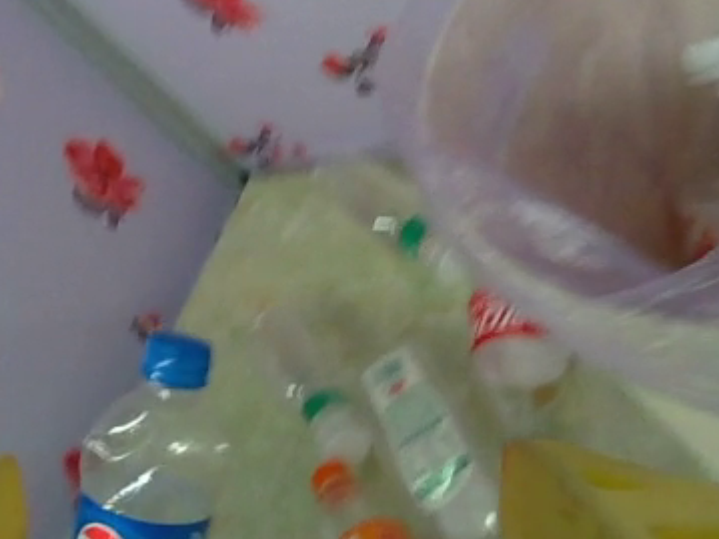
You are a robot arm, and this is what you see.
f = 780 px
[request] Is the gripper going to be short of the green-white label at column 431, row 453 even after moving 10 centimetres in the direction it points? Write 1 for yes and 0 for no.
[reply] 1
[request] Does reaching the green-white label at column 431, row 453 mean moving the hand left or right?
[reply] Right.
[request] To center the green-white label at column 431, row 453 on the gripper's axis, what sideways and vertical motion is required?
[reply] 11.4 centimetres right and 29.0 centimetres down.
